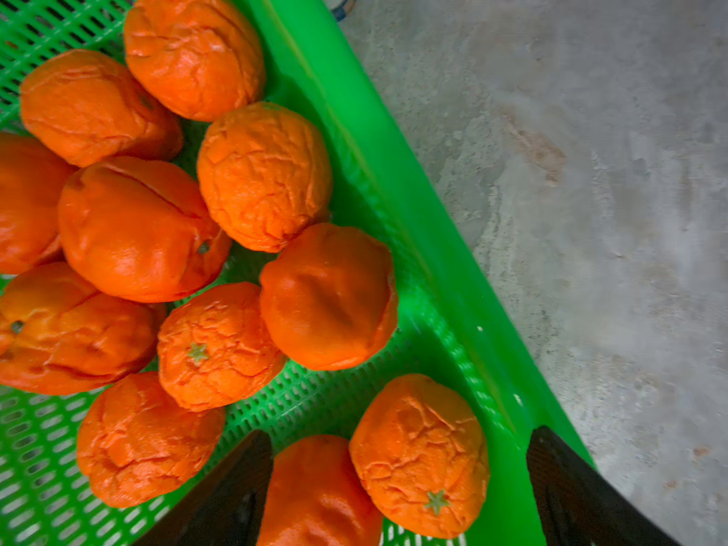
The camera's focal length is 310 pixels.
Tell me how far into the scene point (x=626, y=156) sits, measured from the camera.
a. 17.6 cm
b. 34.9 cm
a
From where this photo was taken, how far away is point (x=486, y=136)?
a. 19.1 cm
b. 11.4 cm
a
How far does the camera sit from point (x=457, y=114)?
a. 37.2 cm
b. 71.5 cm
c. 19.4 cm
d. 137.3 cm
c
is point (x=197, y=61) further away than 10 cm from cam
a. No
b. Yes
b
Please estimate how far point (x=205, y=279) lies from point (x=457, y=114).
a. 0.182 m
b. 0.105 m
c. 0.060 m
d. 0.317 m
a
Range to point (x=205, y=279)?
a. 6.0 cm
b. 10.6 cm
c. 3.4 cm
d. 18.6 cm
d
